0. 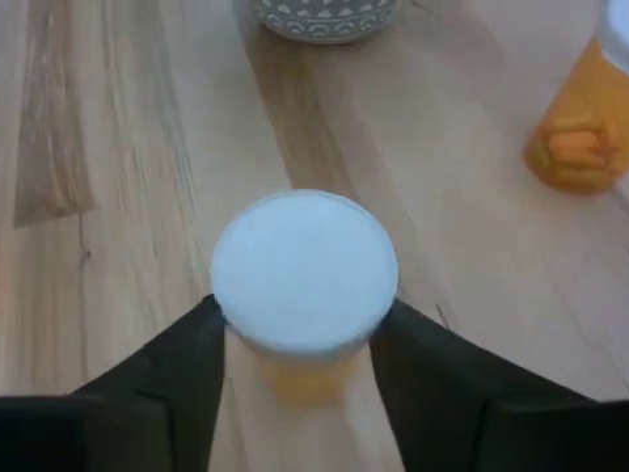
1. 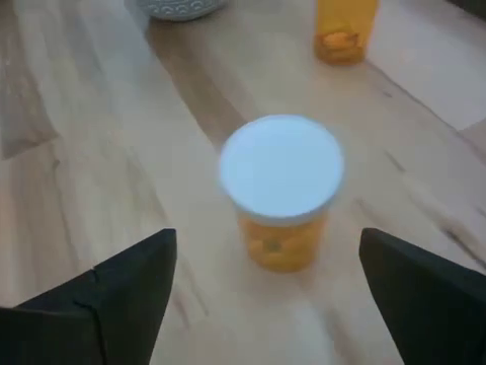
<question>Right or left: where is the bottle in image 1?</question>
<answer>right</answer>
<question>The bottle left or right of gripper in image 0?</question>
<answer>right</answer>
